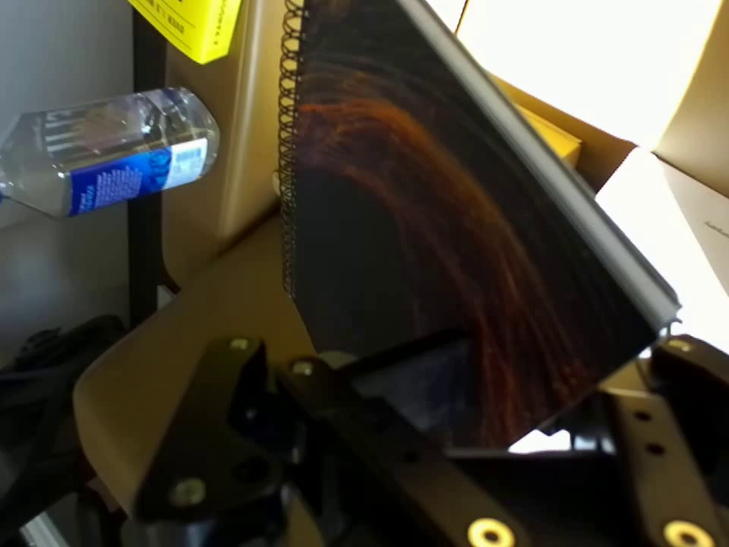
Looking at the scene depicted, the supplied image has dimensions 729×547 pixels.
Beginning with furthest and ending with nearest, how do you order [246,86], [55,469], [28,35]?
[28,35]
[55,469]
[246,86]

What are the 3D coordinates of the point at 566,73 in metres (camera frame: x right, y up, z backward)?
(0.175, 0.174, -0.487)

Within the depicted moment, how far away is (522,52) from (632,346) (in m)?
0.48

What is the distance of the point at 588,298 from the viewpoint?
0.10 m

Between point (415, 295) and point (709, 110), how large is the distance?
0.39 metres

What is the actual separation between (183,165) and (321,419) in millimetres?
367

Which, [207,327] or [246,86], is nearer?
[246,86]

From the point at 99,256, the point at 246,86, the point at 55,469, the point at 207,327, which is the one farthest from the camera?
the point at 99,256

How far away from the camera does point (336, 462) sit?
0.10 meters

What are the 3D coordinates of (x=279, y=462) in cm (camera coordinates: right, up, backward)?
(-1.4, -3.0, -8.9)

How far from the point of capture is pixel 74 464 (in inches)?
48.33

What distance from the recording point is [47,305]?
84.26 inches

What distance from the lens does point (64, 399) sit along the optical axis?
1.22 metres

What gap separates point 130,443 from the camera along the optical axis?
16.07 inches

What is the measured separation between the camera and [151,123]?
408 millimetres

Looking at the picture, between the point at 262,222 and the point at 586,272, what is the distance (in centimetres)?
43.9

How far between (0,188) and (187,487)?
1.112 ft

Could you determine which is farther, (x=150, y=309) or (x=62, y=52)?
(x=150, y=309)

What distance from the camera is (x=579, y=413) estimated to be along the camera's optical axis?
0.10m

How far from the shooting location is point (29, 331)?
2.14 m

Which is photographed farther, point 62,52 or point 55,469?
point 62,52

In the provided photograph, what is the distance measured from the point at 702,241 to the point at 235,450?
44.0cm

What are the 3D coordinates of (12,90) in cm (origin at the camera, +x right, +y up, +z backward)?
(-98.3, 51.3, -154.3)
